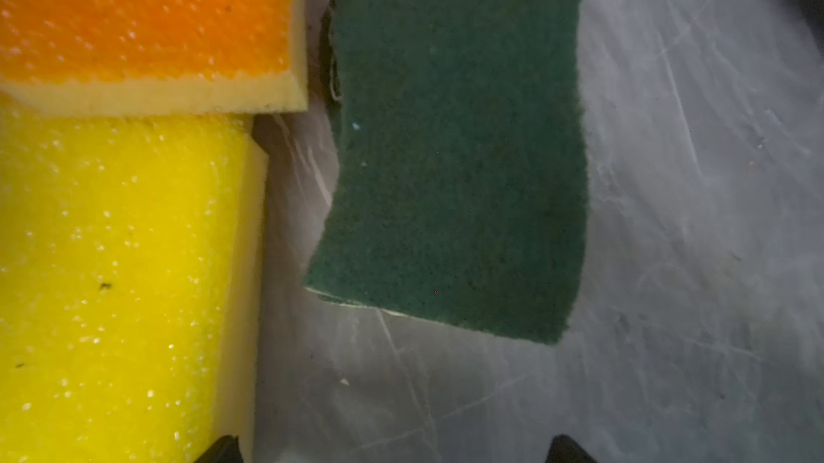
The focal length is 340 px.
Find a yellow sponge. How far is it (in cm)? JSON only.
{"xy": [93, 367], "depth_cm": 8.5}
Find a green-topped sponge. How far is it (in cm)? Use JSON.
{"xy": [452, 241], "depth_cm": 8.4}
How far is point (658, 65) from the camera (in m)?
0.149
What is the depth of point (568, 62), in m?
0.091
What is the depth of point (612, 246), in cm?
13.9
